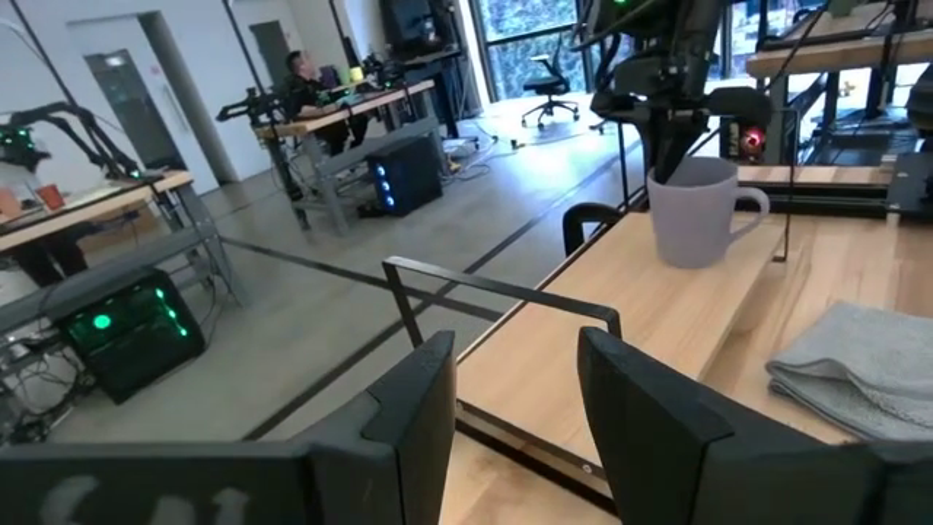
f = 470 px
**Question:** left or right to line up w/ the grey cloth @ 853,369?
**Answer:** Right.

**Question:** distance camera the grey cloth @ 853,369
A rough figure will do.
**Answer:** 36 cm.

